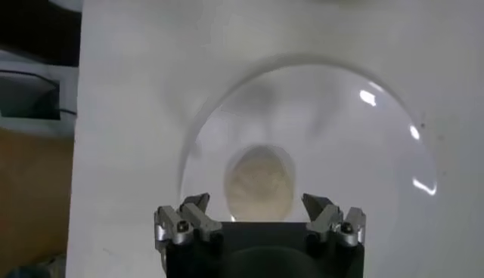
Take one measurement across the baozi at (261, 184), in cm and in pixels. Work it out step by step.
Real size ≈ 8.6 cm
Opposite edges: (224, 184), (293, 184)
Size in pixels = 293 − 224 = 69 px
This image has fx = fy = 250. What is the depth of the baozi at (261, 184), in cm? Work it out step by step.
Distance from the camera = focal length × real size / size in pixels = 250 × 8.6 / 69 = 31.2 cm
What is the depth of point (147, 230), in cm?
29.3
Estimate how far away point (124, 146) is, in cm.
29.3
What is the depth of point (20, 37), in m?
0.631
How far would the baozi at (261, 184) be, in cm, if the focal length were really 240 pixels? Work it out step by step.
Distance from the camera = focal length × real size / size in pixels = 240 × 8.6 / 69 = 29.9 cm
